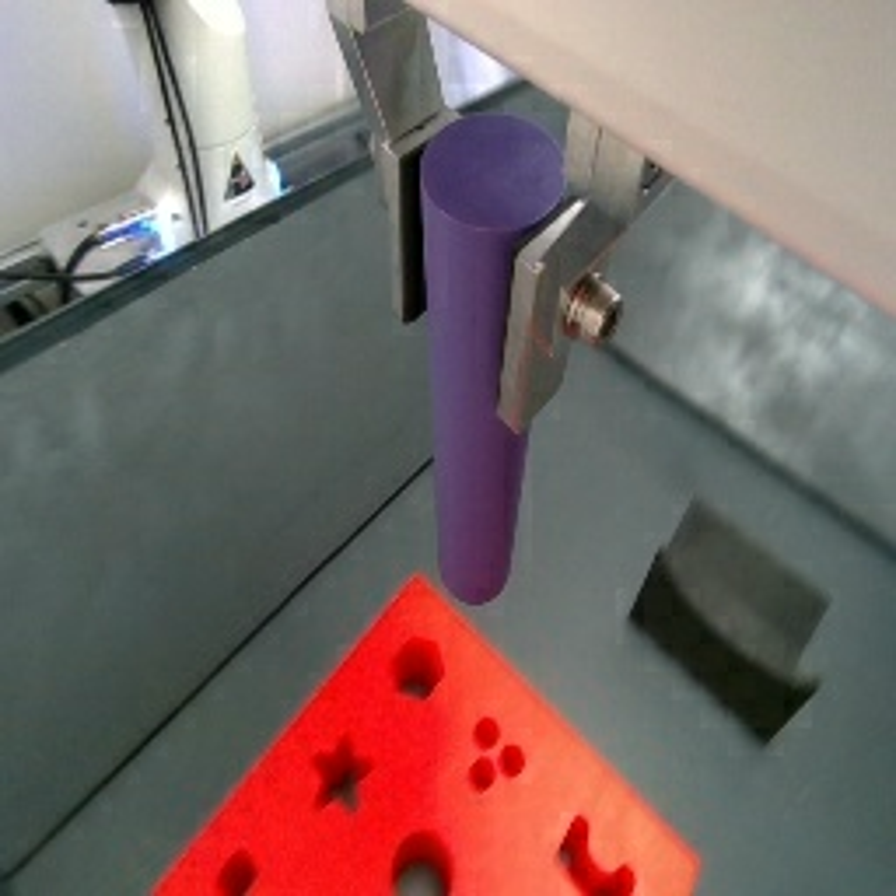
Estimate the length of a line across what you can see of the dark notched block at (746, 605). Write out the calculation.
True size ≈ 11.1 cm
Edge pixels: (692, 671), (782, 563)
Apparent size = √((782 - 692)² + (671 - 563)²) = 141 px
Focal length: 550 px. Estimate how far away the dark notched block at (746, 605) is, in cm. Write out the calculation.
Depth = focal length × true size / apparent size = 550 × 11.1 / 141 = 43.3 cm
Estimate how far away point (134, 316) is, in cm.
39.1
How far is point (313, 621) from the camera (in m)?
0.447
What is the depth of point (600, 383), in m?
0.622
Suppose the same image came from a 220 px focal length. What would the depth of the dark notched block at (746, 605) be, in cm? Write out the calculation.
Depth = focal length × true size / apparent size = 220 × 11.1 / 141 = 17.3 cm
